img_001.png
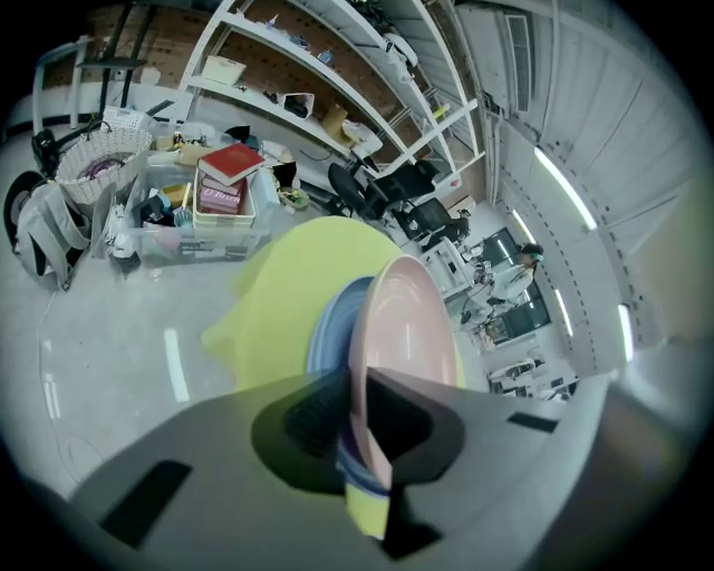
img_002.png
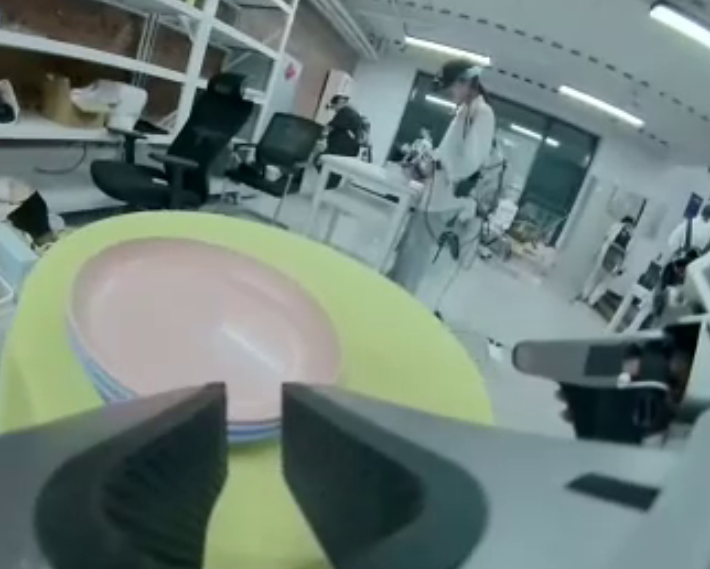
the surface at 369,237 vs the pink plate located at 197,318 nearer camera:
The pink plate located at 197,318
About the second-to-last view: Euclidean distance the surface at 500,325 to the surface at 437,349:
6.16 metres
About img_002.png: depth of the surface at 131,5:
1.37 metres
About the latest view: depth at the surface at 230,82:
1.47 metres
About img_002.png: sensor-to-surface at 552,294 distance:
4.56 metres
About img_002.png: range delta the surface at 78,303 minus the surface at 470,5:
-2.92 metres
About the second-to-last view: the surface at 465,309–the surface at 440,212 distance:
1.40 metres
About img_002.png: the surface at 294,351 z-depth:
0.34 metres
